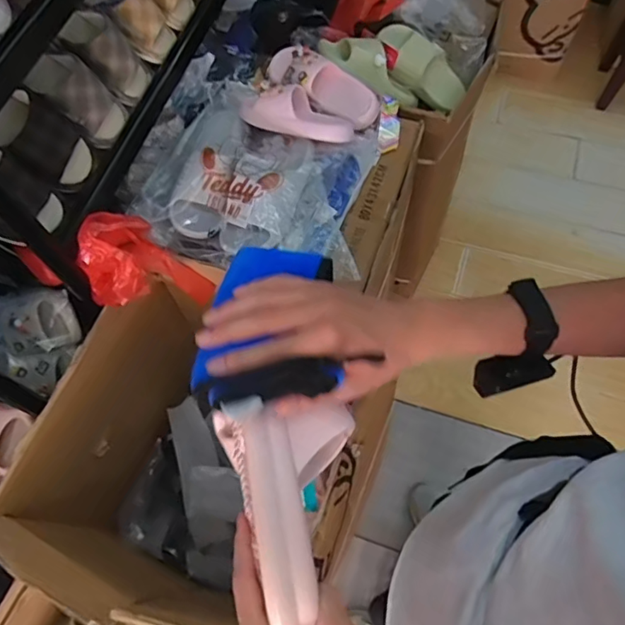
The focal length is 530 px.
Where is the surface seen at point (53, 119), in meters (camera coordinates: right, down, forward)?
(-0.386, -0.288, 0.771)

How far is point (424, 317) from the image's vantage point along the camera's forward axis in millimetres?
442

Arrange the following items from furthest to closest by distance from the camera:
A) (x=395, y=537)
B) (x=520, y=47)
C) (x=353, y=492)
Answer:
(x=520, y=47), (x=395, y=537), (x=353, y=492)

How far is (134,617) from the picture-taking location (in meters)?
0.673

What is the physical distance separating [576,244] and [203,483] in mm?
1485

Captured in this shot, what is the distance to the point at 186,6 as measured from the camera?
1.012 m

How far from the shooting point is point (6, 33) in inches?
24.54

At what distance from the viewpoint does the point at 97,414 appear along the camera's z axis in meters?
0.985

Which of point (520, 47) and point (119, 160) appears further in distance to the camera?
point (520, 47)

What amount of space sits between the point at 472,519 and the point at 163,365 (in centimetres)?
75.9

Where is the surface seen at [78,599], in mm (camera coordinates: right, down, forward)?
(-312, 382, 704)

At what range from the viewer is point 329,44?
105.6cm

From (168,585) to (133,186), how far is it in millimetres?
786

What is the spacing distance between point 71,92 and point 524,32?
6.149 feet

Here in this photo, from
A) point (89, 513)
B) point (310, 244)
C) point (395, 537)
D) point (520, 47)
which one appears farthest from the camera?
point (520, 47)

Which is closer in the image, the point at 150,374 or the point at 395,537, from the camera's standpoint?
the point at 150,374

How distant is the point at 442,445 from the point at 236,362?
1.305 meters

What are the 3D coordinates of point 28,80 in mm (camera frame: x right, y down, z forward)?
(-446, -364, 812)

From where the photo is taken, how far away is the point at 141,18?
917mm

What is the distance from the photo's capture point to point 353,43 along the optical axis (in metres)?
1.044

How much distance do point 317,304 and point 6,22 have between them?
55.1 centimetres

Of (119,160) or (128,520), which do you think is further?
(128,520)

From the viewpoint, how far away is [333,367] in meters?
0.386
